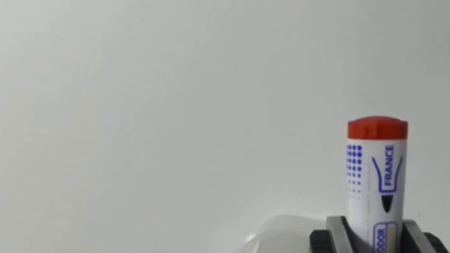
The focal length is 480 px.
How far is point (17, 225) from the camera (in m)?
0.275
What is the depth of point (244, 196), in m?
0.273
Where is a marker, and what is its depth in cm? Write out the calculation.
Pixel: (376, 149)
Endpoints: (348, 213), (402, 216)
Apparent size = sqrt((402 - 348)^2 + (216 - 213)^2) = 54 px
True size ≈ 1.8 cm
Depth = focal length * true size / apparent size = 480 * 1.8 / 54 = 16.0 cm
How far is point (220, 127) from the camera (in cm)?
26.0
